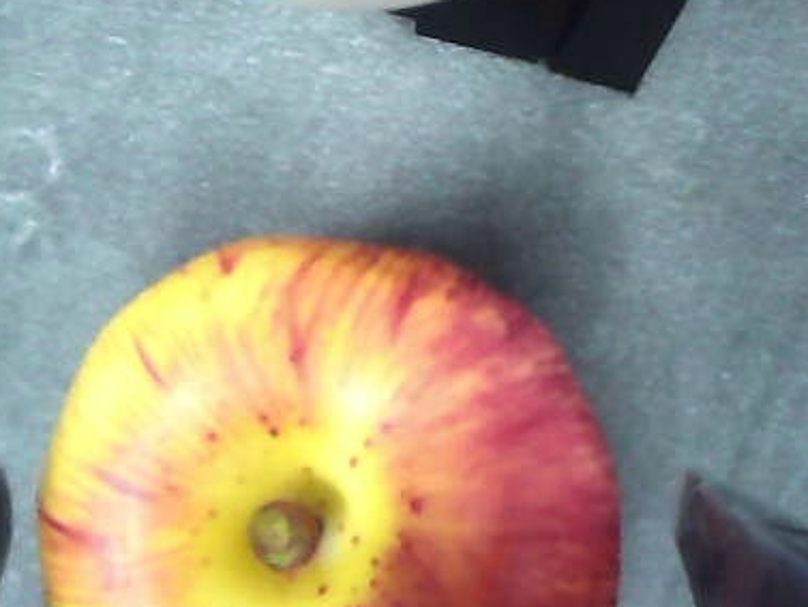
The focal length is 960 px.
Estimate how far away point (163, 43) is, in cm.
18.2
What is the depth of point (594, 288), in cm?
17.0
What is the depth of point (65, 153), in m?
0.18
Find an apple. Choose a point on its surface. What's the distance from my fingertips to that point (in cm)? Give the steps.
Where the fingertips would meet: pixel (348, 496), depth ≈ 13.4 cm
Apple: pixel (328, 507), depth ≈ 10.3 cm
Ahead = object depth - fingertip depth = 10.3 - 13.4 = -3.1 cm
Right of the fingertips ≈ -0.2 cm
Down from the fingertips ≈ -0.5 cm
Total distance = √(ahead² + right² + down²) = √((-3.1)² + (-0.2)² + (-0.5)²) = 3.1 cm
